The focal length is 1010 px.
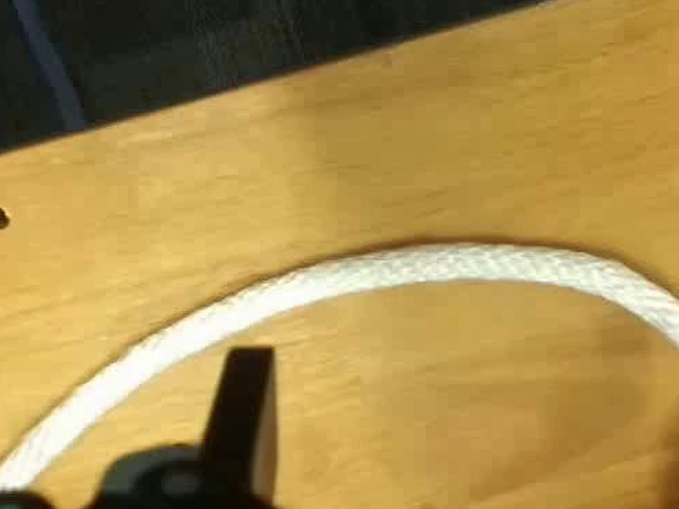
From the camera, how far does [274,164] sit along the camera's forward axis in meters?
0.439

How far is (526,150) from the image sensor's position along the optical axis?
444mm

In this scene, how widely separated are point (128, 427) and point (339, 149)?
0.160 meters

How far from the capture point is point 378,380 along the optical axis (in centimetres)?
46.5

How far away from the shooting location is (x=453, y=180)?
0.446 meters

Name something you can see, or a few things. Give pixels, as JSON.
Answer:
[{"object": "white rope", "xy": [462, 264]}]

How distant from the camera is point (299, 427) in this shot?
46.8 centimetres

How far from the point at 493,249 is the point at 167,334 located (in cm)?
15.0

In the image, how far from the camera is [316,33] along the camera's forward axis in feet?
4.131

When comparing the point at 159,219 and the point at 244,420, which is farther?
the point at 159,219

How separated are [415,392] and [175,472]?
36.0 centimetres

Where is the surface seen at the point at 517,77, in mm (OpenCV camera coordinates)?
(77, -76, 435)

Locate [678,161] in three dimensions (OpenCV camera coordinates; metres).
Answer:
(0.151, -0.041, 0.449)

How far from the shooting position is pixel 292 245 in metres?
0.449

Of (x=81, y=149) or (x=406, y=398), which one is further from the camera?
(x=406, y=398)

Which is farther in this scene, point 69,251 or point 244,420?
point 69,251

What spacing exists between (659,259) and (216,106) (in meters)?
0.211

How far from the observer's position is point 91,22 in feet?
4.079
